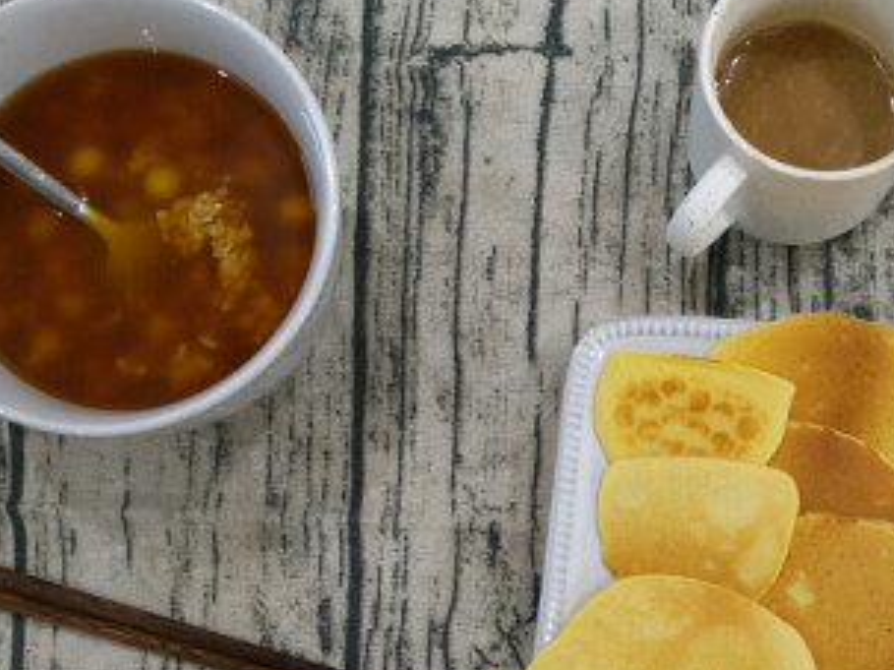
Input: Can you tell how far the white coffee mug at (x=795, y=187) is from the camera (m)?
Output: 0.590 metres
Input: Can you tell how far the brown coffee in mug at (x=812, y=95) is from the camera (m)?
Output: 0.616 metres
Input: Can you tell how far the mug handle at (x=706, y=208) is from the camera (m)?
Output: 0.589 metres
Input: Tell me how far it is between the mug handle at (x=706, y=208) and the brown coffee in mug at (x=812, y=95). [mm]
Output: 57 millimetres
